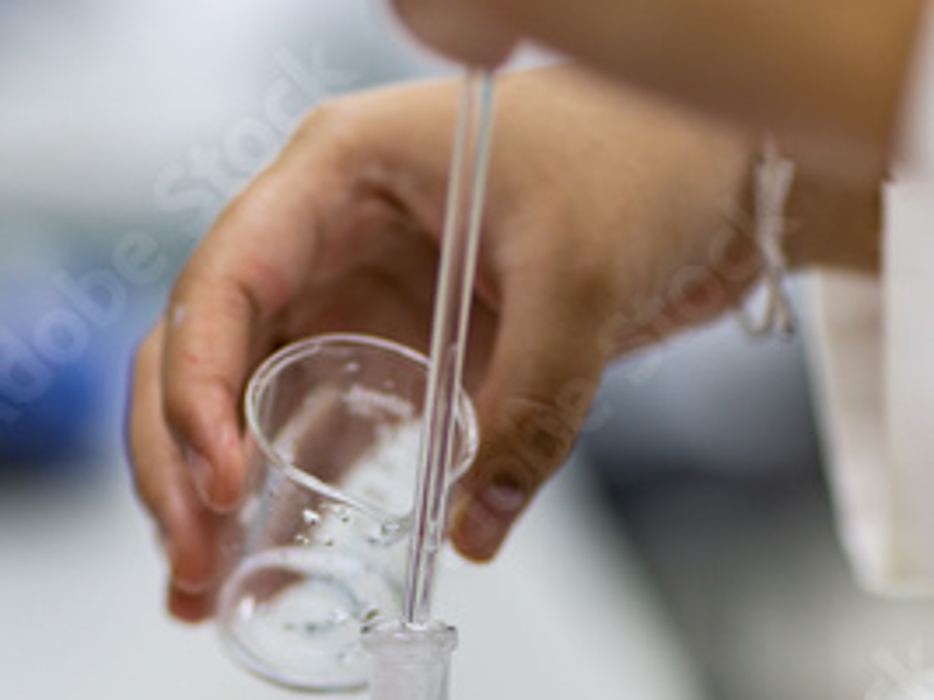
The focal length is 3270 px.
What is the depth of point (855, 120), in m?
0.59
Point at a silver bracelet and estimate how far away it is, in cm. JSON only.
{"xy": [771, 250], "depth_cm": 83.7}
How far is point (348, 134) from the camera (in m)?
0.78
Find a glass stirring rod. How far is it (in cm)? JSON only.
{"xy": [446, 337], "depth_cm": 67.0}
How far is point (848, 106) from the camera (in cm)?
59.1
